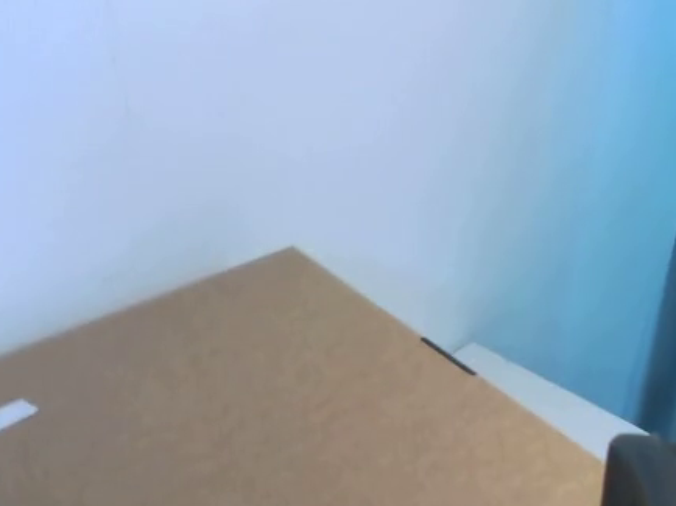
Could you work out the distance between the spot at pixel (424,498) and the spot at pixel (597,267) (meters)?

~0.65 meters

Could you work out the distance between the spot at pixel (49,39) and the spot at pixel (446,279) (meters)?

~0.44 meters

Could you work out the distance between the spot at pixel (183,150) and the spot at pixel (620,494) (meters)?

~0.47 meters

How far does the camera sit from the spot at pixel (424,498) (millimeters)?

~419 millimeters

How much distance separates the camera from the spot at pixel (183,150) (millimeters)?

~548 millimeters

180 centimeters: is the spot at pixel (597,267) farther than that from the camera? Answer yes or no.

no

